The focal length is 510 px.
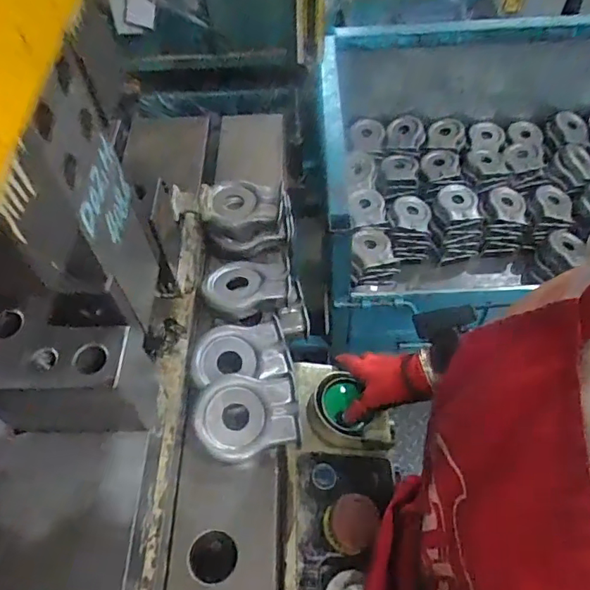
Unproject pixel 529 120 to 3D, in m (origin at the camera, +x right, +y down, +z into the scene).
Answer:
(0.529, -0.394, 1.158)

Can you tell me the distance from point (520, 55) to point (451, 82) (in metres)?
0.14

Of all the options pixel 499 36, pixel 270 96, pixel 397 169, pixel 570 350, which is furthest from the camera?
pixel 270 96

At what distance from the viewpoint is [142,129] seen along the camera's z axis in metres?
0.86

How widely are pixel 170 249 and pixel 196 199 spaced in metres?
0.12

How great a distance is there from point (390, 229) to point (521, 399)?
91.2 centimetres

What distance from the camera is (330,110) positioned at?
1.02m

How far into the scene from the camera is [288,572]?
537mm

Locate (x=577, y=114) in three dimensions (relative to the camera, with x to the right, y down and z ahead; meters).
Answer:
(0.625, -0.399, 1.133)

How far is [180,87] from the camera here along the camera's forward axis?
160.6 centimetres

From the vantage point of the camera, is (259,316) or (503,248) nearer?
(259,316)

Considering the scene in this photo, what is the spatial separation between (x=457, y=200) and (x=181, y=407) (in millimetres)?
815

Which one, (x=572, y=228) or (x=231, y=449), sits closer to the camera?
(x=231, y=449)

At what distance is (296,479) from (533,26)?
35.98 inches

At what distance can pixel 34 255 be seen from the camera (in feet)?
1.22

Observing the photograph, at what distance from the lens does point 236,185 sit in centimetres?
75.3

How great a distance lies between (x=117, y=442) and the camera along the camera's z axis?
0.47 meters

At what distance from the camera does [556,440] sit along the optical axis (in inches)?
9.55

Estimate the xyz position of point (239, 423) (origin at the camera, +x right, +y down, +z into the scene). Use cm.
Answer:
(-6.4, 14.6, 58.3)

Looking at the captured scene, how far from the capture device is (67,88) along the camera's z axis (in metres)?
0.34

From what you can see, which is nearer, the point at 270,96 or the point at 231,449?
the point at 231,449

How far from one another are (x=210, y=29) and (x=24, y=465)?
1295 mm

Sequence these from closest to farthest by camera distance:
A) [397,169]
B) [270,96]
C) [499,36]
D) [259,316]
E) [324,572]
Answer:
[324,572] < [259,316] < [499,36] < [397,169] < [270,96]
